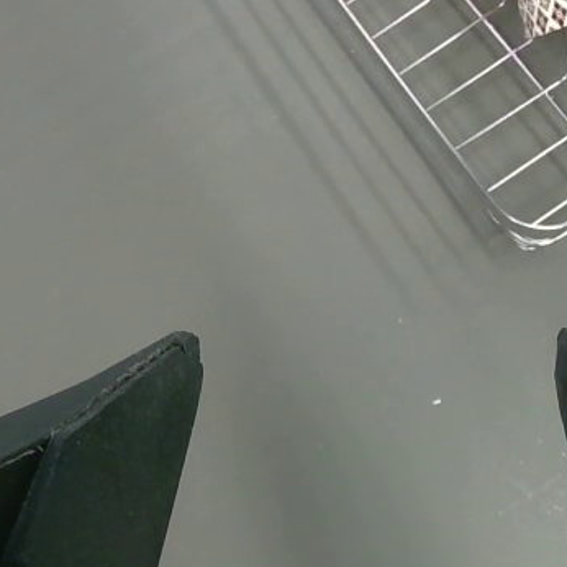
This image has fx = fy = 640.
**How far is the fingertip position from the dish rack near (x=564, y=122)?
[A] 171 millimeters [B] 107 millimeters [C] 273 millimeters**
[C]

